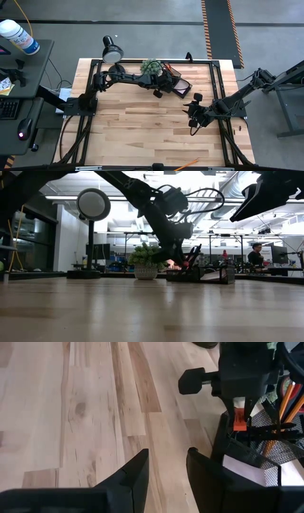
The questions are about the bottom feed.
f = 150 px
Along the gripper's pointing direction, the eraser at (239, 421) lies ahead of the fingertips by eighteen centimetres.
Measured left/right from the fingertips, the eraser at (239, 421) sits fifteen centimetres right.
